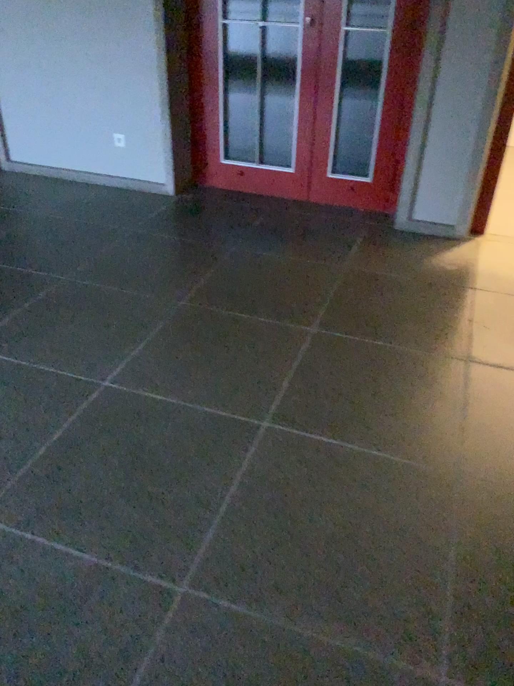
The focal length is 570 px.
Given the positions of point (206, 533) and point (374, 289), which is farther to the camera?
point (374, 289)

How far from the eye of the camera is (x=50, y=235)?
3430mm

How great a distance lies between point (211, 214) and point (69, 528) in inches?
99.6

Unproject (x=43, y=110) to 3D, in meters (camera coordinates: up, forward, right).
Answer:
(1.63, 4.10, -1.54)

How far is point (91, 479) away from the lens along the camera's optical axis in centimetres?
183

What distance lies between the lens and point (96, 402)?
2152 mm

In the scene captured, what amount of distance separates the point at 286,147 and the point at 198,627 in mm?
3184

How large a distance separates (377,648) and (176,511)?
677 mm

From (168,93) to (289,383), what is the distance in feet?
7.93

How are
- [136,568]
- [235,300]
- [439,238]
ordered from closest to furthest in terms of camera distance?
[136,568], [235,300], [439,238]

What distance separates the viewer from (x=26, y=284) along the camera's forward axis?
2.91m

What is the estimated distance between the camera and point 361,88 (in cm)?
351

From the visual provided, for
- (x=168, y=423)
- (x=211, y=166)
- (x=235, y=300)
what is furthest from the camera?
(x=211, y=166)

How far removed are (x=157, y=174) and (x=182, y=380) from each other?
223 cm

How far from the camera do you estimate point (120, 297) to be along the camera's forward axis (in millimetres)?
2818

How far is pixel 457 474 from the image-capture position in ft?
6.16

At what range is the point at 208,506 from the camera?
1747 mm

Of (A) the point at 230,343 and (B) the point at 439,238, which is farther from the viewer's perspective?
(B) the point at 439,238

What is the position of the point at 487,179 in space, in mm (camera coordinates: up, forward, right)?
(929, 3385, 1378)

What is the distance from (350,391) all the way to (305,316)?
57 cm

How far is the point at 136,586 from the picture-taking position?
4.98ft

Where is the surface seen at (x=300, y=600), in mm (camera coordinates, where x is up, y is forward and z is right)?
(-695, 1493, 115)

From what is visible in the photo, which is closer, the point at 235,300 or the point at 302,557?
the point at 302,557
